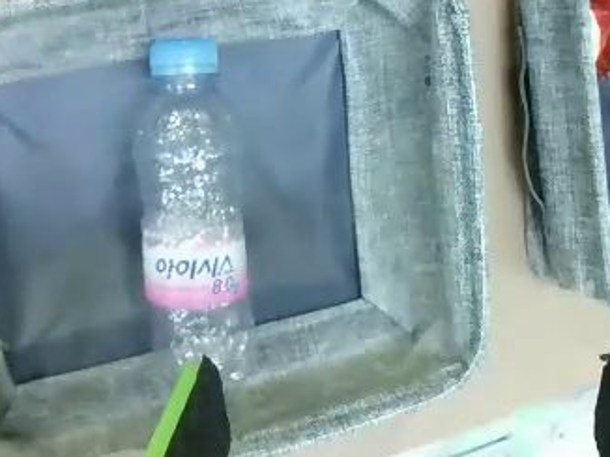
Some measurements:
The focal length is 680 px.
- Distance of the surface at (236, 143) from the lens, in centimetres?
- Approximately 32.8 cm.
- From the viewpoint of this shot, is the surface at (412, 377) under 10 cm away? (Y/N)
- N.
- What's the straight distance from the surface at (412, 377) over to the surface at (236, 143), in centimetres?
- Approximately 15.5 cm.
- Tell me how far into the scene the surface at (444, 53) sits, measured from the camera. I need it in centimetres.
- Approximately 29.5 cm.
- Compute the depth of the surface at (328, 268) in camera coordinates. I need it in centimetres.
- Approximately 36.6 cm.
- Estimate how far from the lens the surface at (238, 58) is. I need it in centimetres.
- Approximately 32.6 cm.
